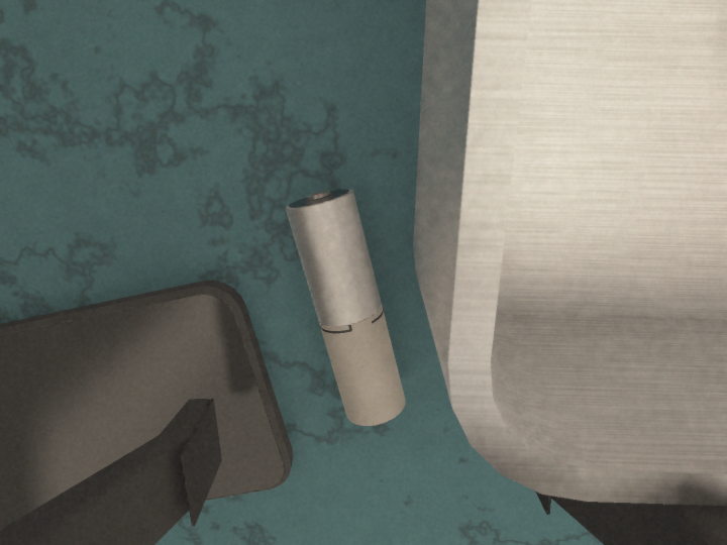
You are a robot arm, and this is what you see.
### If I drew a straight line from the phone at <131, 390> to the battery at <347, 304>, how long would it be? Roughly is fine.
3 inches

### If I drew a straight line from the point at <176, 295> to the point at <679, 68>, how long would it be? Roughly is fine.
6 inches

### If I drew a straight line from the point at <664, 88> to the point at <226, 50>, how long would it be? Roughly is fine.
4 inches

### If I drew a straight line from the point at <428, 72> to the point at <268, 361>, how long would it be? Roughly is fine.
4 inches

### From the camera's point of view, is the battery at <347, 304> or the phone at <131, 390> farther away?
the phone

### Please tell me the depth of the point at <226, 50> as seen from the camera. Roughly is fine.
5 inches

